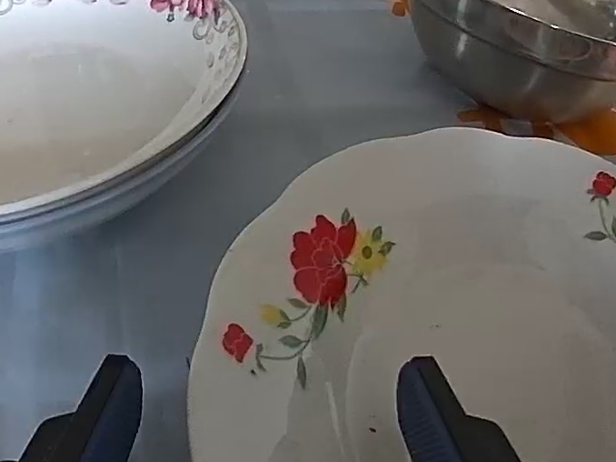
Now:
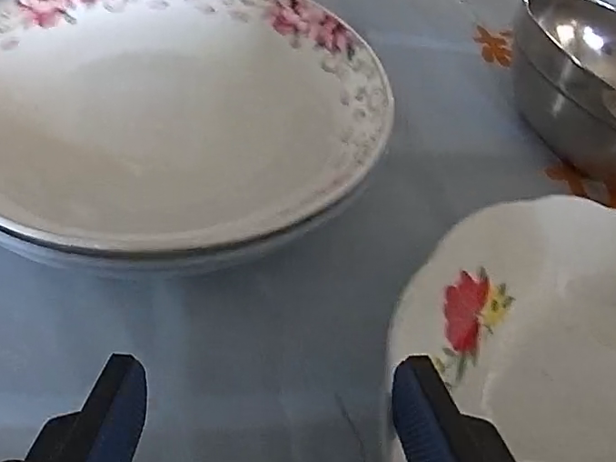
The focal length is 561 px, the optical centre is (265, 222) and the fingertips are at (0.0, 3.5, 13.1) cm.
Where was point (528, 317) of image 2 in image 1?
[415, 264]
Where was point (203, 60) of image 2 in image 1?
[84, 46]
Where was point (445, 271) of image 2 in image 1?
[293, 216]
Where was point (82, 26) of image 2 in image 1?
out of view
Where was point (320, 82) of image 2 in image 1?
[190, 49]
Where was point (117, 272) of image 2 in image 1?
out of view
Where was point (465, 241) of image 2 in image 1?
[318, 183]
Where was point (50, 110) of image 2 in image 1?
out of view
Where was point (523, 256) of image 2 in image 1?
[401, 196]
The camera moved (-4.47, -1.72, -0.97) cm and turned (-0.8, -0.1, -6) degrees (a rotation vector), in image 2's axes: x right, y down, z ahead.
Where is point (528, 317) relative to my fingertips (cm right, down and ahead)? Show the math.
Match in image 1: (415, 264)
Lens distortion: too large to triangulate
Estimated depth ≈ 17.0 cm
Right of the camera ≈ 8.7 cm
Down from the camera ≈ 3.2 cm
From the fingertips = (right, down, depth) − fingertips = (8.7, 3.2, 17.0) − (0.0, 3.5, 13.1) = (8.7, -0.3, 3.9) cm
If I closed now, would that point be between the fingertips? no
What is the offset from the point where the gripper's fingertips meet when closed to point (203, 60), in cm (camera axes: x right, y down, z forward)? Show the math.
Match in image 1: (84, 46)
Lens distortion: too large to triangulate
Estimated depth ≈ 24.6 cm
Right of the camera ≈ -2.8 cm
Down from the camera ≈ -7.4 cm
From the fingertips = (right, down, depth) − fingertips = (-2.8, -7.4, 24.6) − (0.0, 3.5, 13.1) = (-2.8, -10.9, 11.5) cm
If I closed now, would that point be between the fingertips? no
